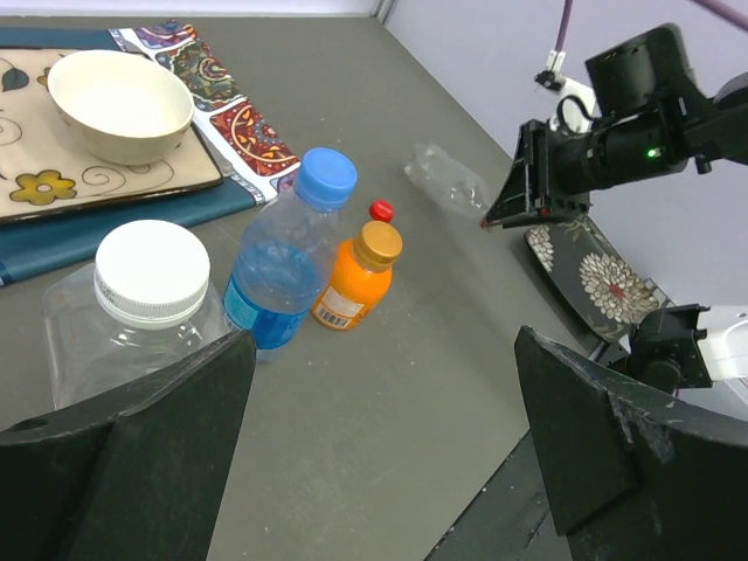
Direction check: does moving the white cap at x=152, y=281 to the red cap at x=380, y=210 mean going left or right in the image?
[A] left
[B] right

B

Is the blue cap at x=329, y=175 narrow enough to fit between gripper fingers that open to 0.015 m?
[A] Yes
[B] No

B

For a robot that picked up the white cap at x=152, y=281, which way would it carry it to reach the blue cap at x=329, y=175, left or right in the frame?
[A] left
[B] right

B

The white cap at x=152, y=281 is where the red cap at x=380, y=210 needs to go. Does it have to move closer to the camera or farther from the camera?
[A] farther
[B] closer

B

